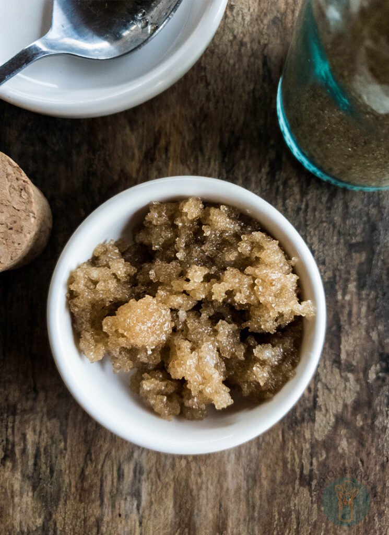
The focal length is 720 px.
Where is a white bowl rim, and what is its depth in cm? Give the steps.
Location: (152, 439)
Opposite edges: (49, 327), (325, 318)
Apparent span = sqrt((325 - 49)^2 + (327 - 318)^2) = 276 px
Real span ≈ 7.4 cm
Distance from the camera = focal length * real span / apparent span = 720 * 7.4 / 276 = 19.3 cm
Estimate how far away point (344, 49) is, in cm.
17.1
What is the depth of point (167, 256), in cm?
20.4
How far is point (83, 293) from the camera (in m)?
0.20
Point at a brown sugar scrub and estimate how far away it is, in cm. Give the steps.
Location: (191, 309)
Opposite edges: (69, 279), (300, 334)
Apparent span = sqrt((300 - 69)^2 + (334 - 279)^2) = 237 px
Real span ≈ 6.5 cm
Distance from the camera = focal length * real span / apparent span = 720 * 6.5 / 237 = 19.7 cm
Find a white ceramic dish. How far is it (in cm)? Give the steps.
Location: (116, 388)
Opposite edges: (165, 450), (190, 176)
Apparent span = sqrt((190 - 165)^2 + (450 - 176)^2) = 275 px
Real span ≈ 7.5 cm
Distance from the camera = focal length * real span / apparent span = 720 * 7.5 / 275 = 19.6 cm
